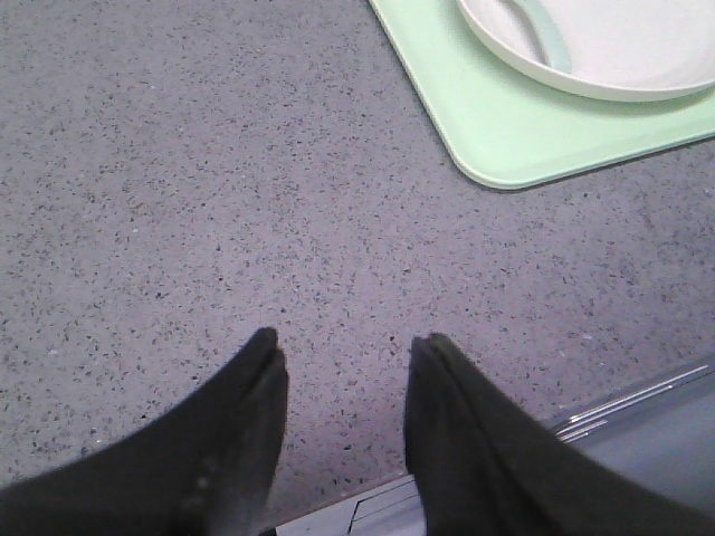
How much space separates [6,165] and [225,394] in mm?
326

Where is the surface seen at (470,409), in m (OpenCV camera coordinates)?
(0.018, 0.026, 0.087)

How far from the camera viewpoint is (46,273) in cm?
30.2

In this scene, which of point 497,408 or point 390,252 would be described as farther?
point 390,252

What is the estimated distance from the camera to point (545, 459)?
0.073 m

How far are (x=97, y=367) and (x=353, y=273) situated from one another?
0.139m

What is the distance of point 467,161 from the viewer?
1.117ft

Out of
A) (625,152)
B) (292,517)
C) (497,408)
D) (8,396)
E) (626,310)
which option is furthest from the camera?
(625,152)

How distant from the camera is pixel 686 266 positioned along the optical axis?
31.6 cm

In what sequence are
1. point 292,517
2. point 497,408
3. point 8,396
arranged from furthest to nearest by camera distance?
point 8,396 → point 292,517 → point 497,408

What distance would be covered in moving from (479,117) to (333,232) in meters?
0.132

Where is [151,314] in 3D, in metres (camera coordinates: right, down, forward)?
(-0.109, 0.038, 0.291)

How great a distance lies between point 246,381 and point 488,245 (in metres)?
0.247

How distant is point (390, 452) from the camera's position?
0.259m

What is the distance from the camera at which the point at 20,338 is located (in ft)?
0.927

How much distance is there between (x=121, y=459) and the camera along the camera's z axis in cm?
6.8

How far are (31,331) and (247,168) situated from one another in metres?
0.147

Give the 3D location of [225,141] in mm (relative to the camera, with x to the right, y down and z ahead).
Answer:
(-86, -66, 353)

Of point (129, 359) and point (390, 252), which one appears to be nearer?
point (129, 359)

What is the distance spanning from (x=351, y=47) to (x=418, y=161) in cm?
11.3

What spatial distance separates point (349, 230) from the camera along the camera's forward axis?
12.66 inches

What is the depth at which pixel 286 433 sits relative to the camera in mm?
262

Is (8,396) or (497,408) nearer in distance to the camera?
(497,408)
